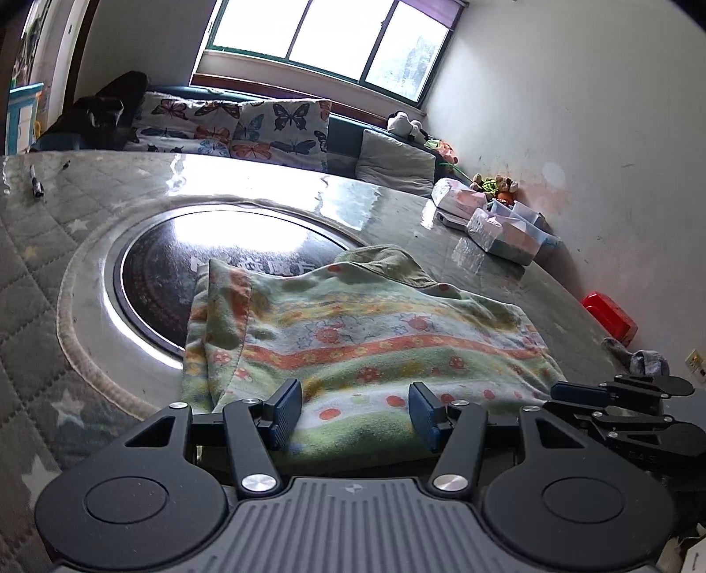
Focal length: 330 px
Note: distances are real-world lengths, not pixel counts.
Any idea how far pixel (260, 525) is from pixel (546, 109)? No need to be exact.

97 inches

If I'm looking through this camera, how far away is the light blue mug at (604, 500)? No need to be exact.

This image doesn't seem to have a light blue mug in it.

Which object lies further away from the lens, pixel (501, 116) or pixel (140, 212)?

pixel (501, 116)

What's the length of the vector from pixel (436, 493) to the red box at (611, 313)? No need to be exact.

62 inches

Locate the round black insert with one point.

(185, 256)

